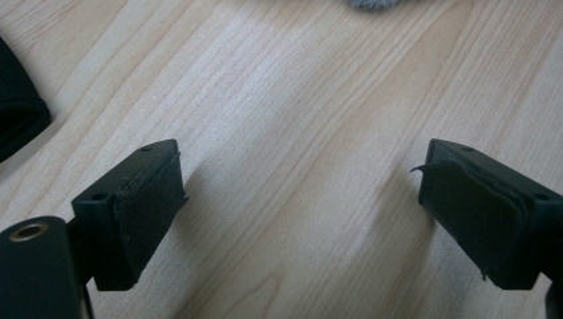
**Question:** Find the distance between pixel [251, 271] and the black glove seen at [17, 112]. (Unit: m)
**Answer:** 0.097 metres.

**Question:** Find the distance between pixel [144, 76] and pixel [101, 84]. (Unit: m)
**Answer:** 0.017 metres.

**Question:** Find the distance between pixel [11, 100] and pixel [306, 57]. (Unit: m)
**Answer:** 0.105 metres.

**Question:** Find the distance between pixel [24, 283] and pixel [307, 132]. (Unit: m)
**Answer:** 0.085 metres.

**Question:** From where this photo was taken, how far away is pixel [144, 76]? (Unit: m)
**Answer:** 0.114 metres.

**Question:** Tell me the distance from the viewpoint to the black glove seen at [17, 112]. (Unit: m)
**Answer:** 0.099 metres.

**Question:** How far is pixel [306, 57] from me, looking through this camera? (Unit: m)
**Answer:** 0.117 metres.

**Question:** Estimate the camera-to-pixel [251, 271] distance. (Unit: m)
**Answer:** 0.092 metres.

